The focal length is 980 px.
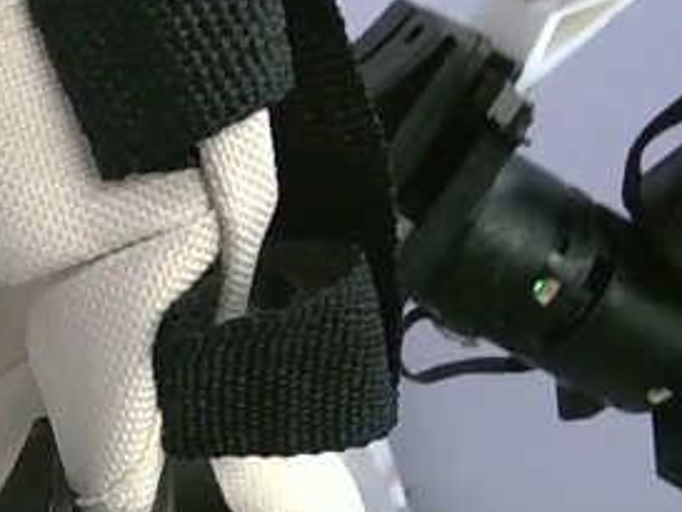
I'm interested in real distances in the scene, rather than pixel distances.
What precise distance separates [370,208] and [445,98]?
0.174 metres

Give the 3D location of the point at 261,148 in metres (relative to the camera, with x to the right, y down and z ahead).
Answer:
(-0.008, -0.011, 0.100)

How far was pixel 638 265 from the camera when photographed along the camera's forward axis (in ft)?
1.034

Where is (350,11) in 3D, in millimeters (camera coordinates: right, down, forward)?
(6, -226, 938)

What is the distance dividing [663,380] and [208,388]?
256 millimetres

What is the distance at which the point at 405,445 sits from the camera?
37.74 inches

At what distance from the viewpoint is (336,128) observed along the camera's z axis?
0.110 meters

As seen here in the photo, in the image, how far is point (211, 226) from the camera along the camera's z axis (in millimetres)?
100

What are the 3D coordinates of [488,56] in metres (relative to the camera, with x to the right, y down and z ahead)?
(0.039, -0.055, 0.285)

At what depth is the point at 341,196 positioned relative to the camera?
113 mm

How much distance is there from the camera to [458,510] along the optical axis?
3.137ft

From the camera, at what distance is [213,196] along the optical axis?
99 millimetres

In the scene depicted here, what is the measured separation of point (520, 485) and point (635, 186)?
2.149 feet

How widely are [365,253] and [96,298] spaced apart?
0.103 feet

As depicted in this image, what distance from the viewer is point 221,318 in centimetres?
10.3

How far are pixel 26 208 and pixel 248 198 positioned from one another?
0.023m

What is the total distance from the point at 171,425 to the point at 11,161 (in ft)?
0.107

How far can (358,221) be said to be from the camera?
0.114 metres
